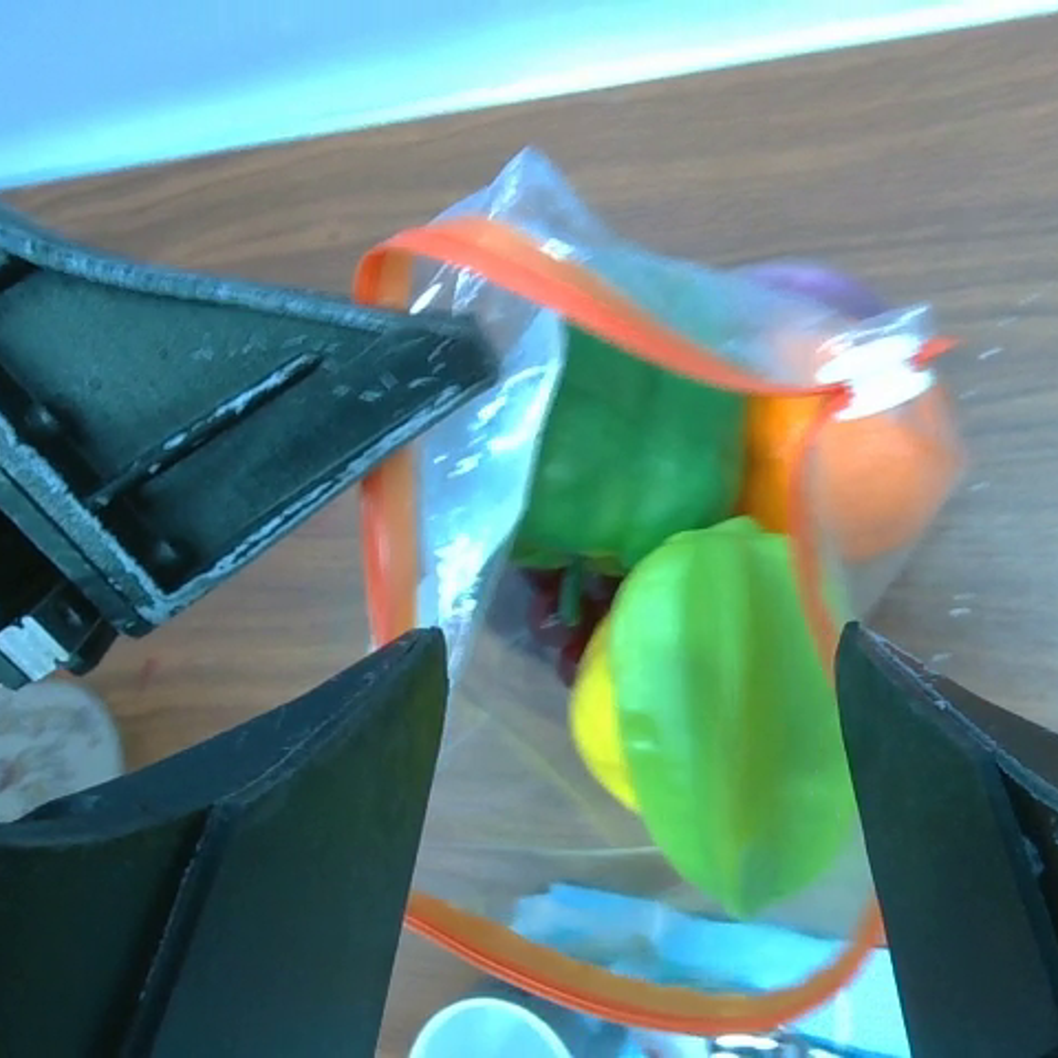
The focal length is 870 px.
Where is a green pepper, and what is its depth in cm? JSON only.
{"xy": [724, 695], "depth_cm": 18.5}
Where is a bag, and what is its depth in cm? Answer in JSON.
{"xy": [704, 463], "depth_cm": 21.5}
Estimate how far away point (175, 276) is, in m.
0.153
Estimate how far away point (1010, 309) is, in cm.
35.2
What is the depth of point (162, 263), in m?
0.493
